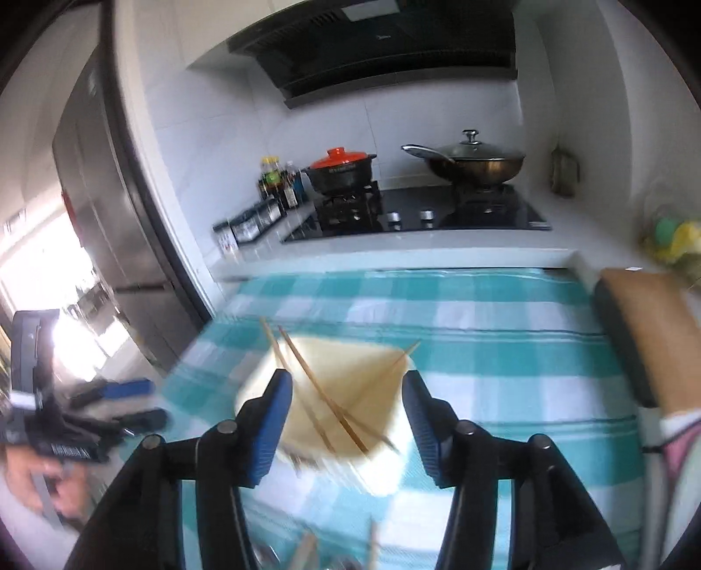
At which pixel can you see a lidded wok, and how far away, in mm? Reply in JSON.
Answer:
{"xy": [473, 162], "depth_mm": 556}

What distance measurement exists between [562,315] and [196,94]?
122.0cm

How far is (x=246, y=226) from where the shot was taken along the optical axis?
0.836 m

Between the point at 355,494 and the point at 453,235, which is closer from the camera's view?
the point at 355,494

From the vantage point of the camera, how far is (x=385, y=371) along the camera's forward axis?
269 millimetres

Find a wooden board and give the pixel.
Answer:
[644, 333]

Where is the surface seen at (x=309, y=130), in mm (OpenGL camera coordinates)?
(-152, 733, -971)

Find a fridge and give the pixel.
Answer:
(110, 197)

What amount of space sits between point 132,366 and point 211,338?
2.204 meters

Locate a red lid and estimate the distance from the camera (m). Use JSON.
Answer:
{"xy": [337, 158], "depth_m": 0.751}

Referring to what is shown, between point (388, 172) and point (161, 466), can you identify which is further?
point (388, 172)

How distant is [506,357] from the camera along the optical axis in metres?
0.355

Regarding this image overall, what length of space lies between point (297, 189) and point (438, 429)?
1160mm

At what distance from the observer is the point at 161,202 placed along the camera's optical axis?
60.8cm

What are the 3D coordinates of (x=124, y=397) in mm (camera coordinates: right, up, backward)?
(-223, -95, -190)

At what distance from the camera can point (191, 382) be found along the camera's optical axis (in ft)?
1.543

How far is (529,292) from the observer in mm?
446

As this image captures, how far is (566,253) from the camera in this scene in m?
0.438

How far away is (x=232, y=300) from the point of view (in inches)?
27.53

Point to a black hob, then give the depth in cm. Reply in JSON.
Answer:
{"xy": [460, 215], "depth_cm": 65.9}

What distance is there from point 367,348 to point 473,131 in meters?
0.719

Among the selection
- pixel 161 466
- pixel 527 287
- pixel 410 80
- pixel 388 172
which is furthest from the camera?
pixel 388 172

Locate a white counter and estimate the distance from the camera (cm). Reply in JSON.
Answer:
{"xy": [394, 250], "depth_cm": 58.9}
